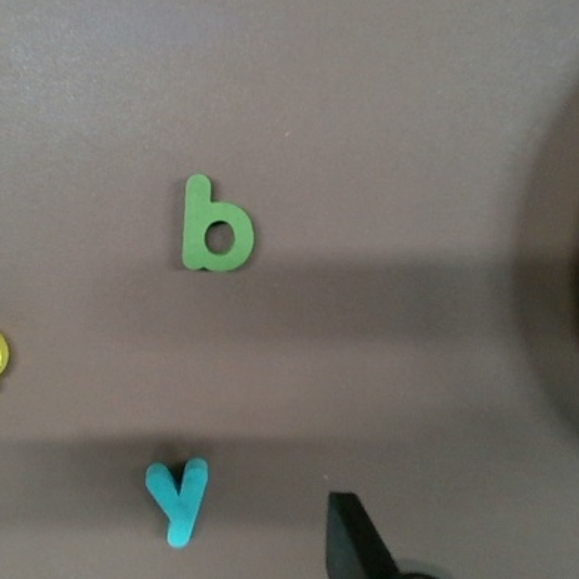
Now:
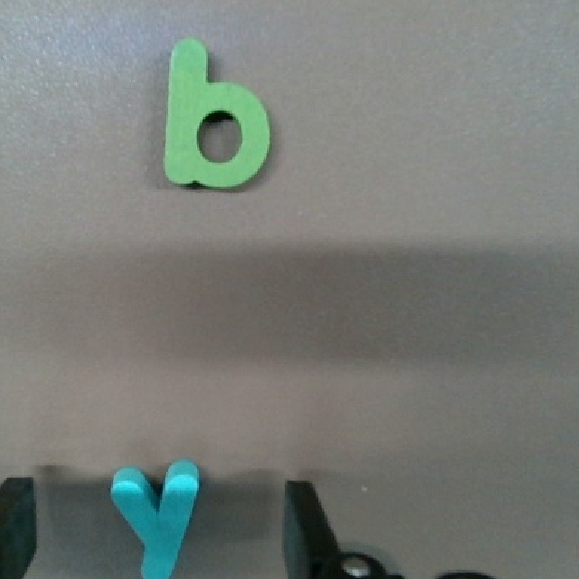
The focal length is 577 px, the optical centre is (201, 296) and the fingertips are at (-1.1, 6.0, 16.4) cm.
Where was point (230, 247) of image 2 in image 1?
[228, 309]
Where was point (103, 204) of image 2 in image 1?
[138, 281]
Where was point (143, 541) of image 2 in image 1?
[168, 515]
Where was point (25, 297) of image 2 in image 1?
[83, 345]
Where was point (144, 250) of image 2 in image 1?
[168, 311]
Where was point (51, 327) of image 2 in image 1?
[101, 365]
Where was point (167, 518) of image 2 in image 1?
[186, 499]
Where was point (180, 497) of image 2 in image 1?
[195, 483]
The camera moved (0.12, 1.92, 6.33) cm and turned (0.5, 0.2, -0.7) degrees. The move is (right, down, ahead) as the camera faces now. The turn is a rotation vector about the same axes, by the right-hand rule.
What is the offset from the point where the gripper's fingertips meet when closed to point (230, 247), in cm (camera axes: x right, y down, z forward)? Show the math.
Same point in image 1: (228, 309)
Lens distortion: small
With the camera's turn undone = (228, 309) rotated by (-0.5, -0.2, 0.7) degrees = (226, 314)
Disparity in y = 314 - 247 = 67 px
Pixels from centre = 314 - 296 = 18 px
Depth = (focal length · move down - pixels from centre · move ahead) / disparity = (577 · 1.92 - 18 · 6.33) / 67 = (1107.84 - 113.94) / 67 = 993.9 / 67 = 14.8 cm
Right of the camera = (x - centre x) · depth / focal length = (230 - 201) · 14.8 / 577 = 0.7 cm
Down from the camera = (y - centre y) · depth / focal length = (247 - 296) · 14.8 / 577 = -1.3 cm
Offset = (right, down, depth) - fingertips = (0.7, -1.3, 14.8) - (-1.1, 6.0, 16.4) = (1.8, -7.3, -1.6) cm
Between the fingers? no
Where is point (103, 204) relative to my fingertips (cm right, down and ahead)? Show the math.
Same point in image 1: (138, 281)
Lens distortion: small
With the camera's turn undone = (138, 281) rotated by (-0.5, -0.2, 0.7) degrees = (136, 285)
Disparity in y = 285 - 204 = 81 px
Pixels from centre = 285 - 296 = -11 px
Depth = (focal length · move down - pixels from centre · move ahead) / disparity = (577 · 1.92 - (-11) · 6.33) / 81 = (1107.84 - (-69.63)) / 81 = 1177.47 / 81 = 14.5 cm
Right of the camera = (x - centre x) · depth / focal length = (103 - 201) · 14.5 / 577 = -2.5 cm
Down from the camera = (y - centre y) · depth / focal length = (204 - 296) · 14.5 / 577 = -2.3 cm
Offset = (right, down, depth) - fingertips = (-2.5, -2.3, 14.5) - (-1.1, 6.0, 16.4) = (-1.4, -8.3, -1.9) cm
Between the fingers? no
